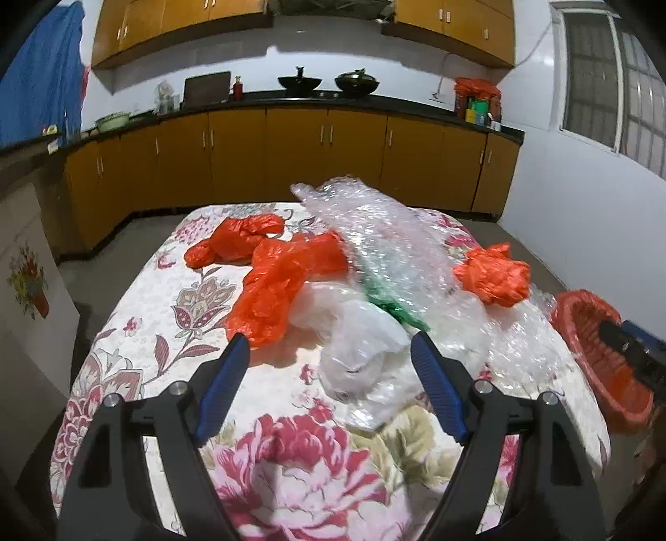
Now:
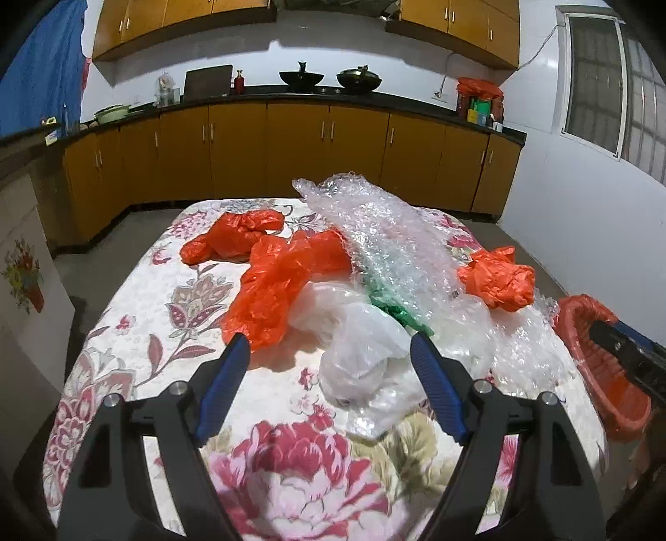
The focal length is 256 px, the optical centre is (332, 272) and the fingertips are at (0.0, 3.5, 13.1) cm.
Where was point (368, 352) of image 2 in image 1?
[363, 345]
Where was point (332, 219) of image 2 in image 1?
[330, 222]
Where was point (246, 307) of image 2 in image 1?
[248, 307]
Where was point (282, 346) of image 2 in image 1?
[283, 343]
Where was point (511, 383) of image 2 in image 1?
[508, 376]
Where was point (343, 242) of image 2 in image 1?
[340, 243]
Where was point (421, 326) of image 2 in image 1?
[417, 321]
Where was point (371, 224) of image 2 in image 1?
[368, 225]
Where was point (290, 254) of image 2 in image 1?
[288, 255]
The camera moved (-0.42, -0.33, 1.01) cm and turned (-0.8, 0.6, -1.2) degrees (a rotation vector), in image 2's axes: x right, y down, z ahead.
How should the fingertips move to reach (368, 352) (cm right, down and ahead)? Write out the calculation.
Match in image 1: (363, 345)
Lens distortion: small
Without the rotation = (363, 345) rotated by (0.8, -0.6, 1.2) degrees = (359, 342)
Parallax in y = 342 − 352 = -10 px
Pixels from centre = 342 − 272 = 70 px
Depth = (focal length × move down − pixels from centre × move ahead) ÷ parallax = (256 × (-0.33) − 70 × 1.01) ÷ (-10) = (-84.48 − 70.7) ÷ (-10) = -155.18 ÷ (-10) = 15.5 cm
Right of the camera ≈ 2.3 cm
Down from the camera ≈ 5.1 cm
Offset = (right, down, depth) − fingertips = (2.3, 5.1, 15.5) − (0.0, 3.5, 13.1) = (2.3, 1.6, 2.4) cm
Between the fingers? no
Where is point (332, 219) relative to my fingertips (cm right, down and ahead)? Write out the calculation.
Match in image 1: (330, 222)
Lens distortion: small
Without the rotation = (330, 222) rotated by (0.8, -0.6, 1.2) degrees = (328, 218)
Parallax in x = 328 − 332 = -4 px, too small to triangulate
Depth by eye ≈ 24.0 cm
Right of the camera = (x − centre x) × depth ÷ focal length = (332 − 332) × 24.0 ÷ 256 = 0.0 cm
Down from the camera = (y − centre y) × depth ÷ focal length = (219 − 272) × 24.0 ÷ 256 = -5.0 cm
Offset = (right, down, depth) − fingertips = (0.0, -5.0, 24.0) − (0.0, 3.5, 13.1) = (0.0, -8.5, 10.9) cm
Between the fingers? no
